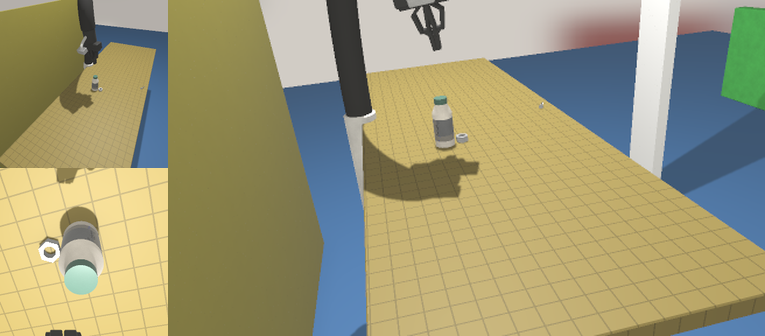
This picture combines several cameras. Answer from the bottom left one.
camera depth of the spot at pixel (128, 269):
14 in
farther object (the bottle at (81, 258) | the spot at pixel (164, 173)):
The spot at pixel (164, 173)
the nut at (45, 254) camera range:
13 in
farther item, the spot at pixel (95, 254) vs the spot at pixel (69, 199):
The spot at pixel (69, 199)
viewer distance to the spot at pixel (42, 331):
16 in
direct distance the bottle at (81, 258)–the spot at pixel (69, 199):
4 in
